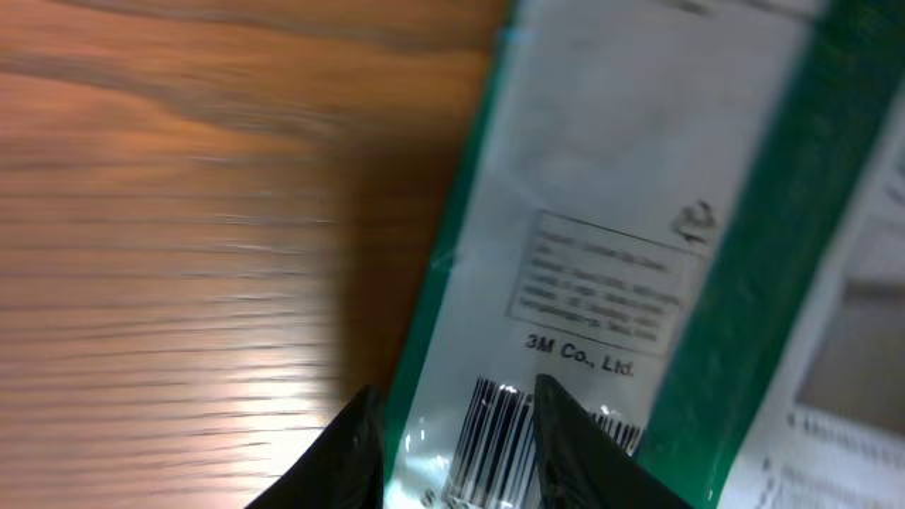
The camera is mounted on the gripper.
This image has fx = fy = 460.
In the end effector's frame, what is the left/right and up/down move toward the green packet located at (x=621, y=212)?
right: 3.6 cm / up: 3.9 cm
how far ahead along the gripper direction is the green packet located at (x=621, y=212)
around 1.8 cm
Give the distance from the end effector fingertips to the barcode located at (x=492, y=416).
around 1.0 cm
